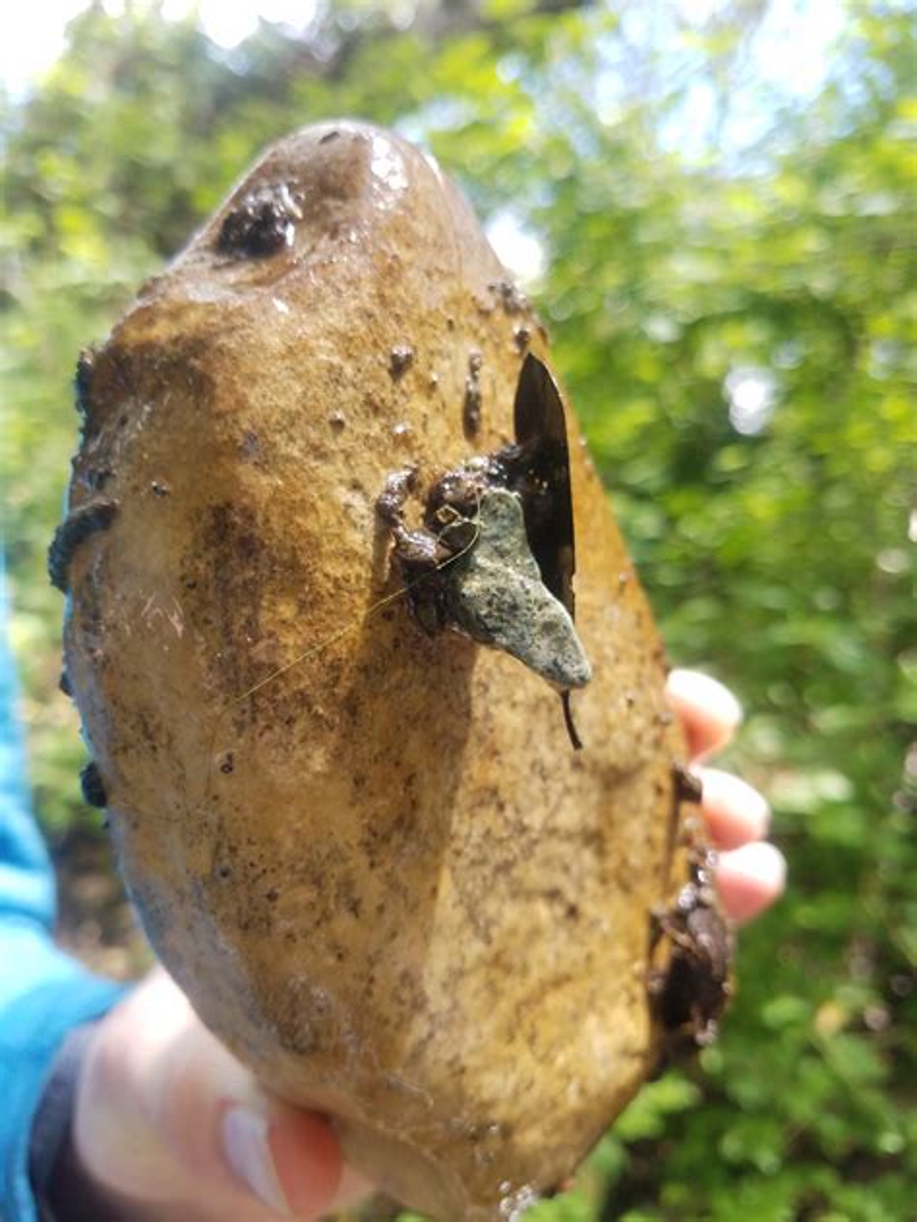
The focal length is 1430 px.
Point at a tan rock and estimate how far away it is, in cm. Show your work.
Location: (382, 733)
Edges: (242, 184), (490, 1213)
Apparent span = √((490 - 242)² + (1213 - 184)²) = 1058 px
Real span ≈ 16.0 cm
Depth = focal length · real span / apparent span = 1430 · 16.0 / 1058 = 21.6 cm
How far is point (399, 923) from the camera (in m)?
0.220
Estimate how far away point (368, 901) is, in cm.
21.7
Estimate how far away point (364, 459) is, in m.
0.211
